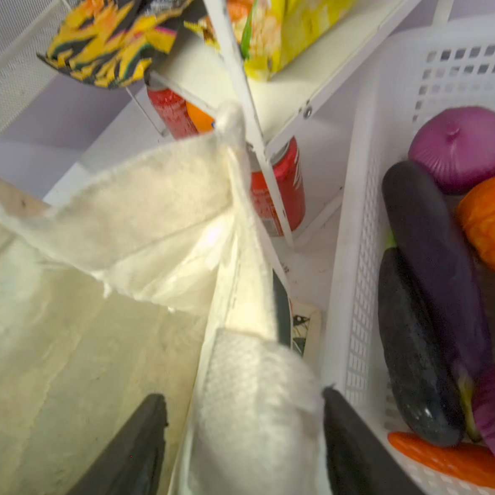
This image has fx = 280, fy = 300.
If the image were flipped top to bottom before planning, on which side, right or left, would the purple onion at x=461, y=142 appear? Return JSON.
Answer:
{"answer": "right"}
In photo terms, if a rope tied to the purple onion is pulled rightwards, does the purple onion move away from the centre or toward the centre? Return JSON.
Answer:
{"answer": "away from the centre"}
